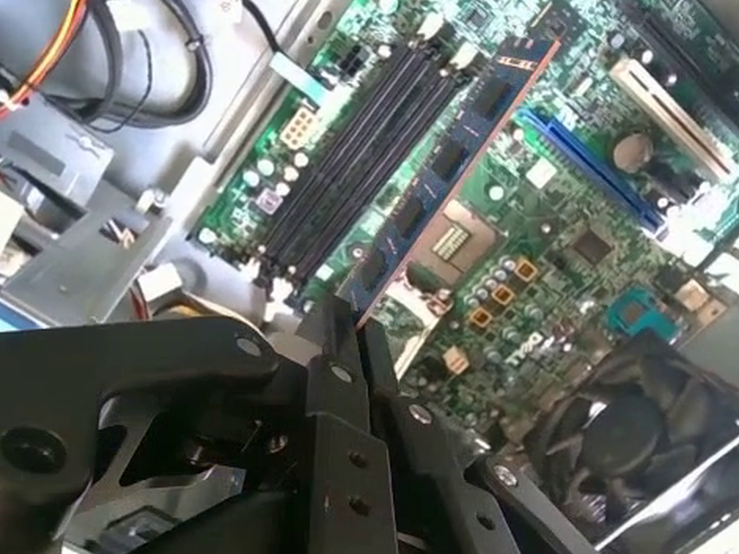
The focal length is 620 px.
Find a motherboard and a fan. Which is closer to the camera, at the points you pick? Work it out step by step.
Motherboard: pixel (625, 156), depth ≈ 32.5 cm
Fan: pixel (653, 424), depth ≈ 28.6 cm
Depths: 28.6 < 32.5
Answer: fan
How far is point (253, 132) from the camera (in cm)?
33.1
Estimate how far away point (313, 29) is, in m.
0.31
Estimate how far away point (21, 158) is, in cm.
28.7
